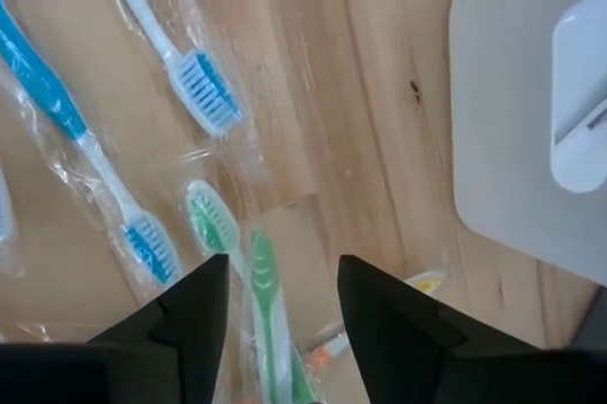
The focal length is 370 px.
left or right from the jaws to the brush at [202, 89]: left
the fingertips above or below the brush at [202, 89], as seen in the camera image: below
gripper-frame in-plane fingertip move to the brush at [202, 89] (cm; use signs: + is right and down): [-3, -5]
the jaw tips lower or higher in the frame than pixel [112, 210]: lower
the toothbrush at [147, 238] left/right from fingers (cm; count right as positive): -5
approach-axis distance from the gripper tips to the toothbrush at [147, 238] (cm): 3
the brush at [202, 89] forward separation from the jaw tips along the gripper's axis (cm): 5
